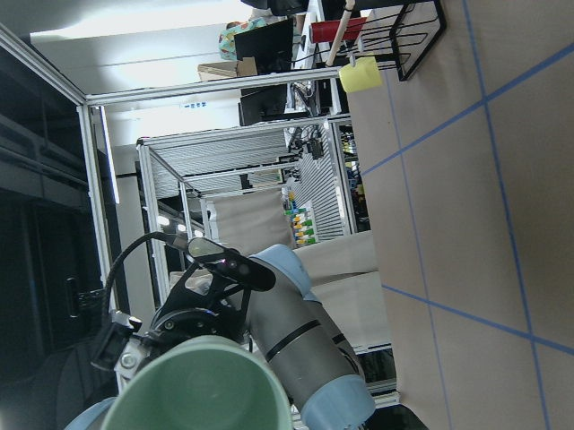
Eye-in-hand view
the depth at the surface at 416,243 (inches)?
43.2
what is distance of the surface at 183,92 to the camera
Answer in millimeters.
1489
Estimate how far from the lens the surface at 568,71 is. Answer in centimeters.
51.6
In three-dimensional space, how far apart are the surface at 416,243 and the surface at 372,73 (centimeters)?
45.6
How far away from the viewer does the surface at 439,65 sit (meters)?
0.826
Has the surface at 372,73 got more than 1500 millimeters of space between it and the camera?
no
